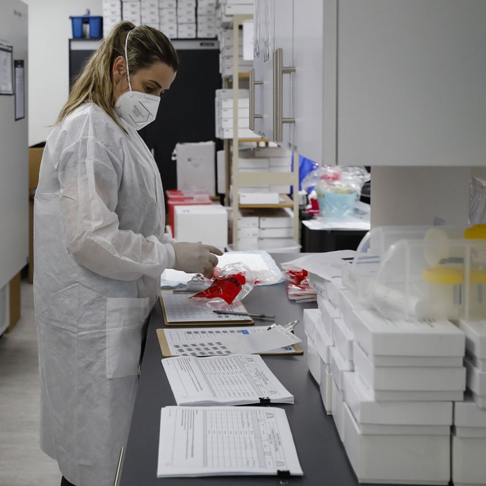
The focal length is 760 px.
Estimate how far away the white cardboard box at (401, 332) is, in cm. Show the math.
Opposite edges: (351, 328), (465, 345)
True span ≈ 16.4 cm
Apparent span = √((465 − 351)² + (345 − 328)²) = 115 px
Distance = focal length × true span / apparent span = 760 × 16.4 / 115 = 108.4 cm
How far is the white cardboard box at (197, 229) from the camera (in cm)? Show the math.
Opposite edges: (173, 228), (228, 228)
True span ≈ 36.4 cm
Apparent span = 228 − 173 = 55 px
Distance = focal length × true span / apparent span = 760 × 36.4 / 55 = 503.0 cm
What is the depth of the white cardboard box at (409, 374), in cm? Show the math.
Opposite edges: (353, 364), (465, 386)
True span ≈ 16.3 cm
Apparent span = √((465 − 353)² + (386 − 364)²) = 114 px
Distance = focal length × true span / apparent span = 760 × 16.3 / 114 = 108.7 cm
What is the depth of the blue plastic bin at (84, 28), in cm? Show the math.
Opposite edges: (71, 27), (102, 27)
True span ≈ 28.1 cm
Apparent span = 102 − 71 = 31 px
Distance = focal length × true span / apparent span = 760 × 28.1 / 31 = 688.9 cm
